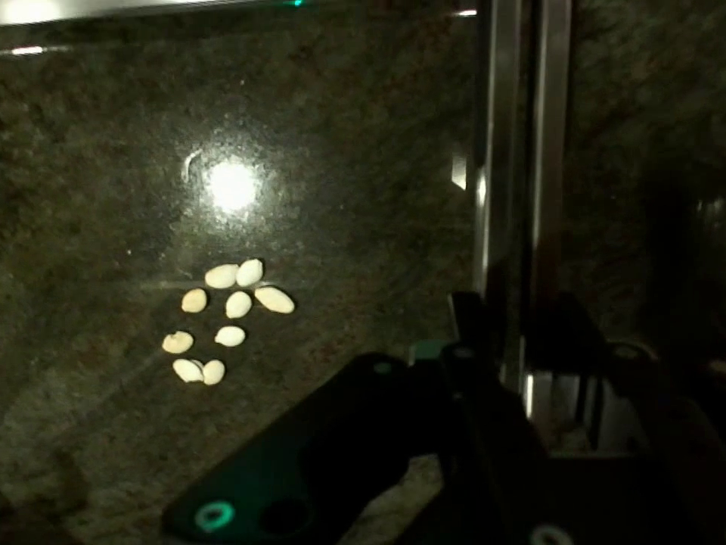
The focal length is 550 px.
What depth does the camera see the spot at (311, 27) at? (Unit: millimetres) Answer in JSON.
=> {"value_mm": 269}
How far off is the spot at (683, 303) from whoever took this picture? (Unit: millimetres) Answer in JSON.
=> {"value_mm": 262}
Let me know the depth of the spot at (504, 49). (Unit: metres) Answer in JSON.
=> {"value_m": 0.146}
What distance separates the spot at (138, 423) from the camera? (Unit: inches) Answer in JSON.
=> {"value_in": 14.8}
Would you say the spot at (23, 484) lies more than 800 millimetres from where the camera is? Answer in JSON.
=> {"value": false}
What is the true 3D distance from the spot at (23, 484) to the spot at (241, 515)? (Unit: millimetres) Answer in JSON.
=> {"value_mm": 426}
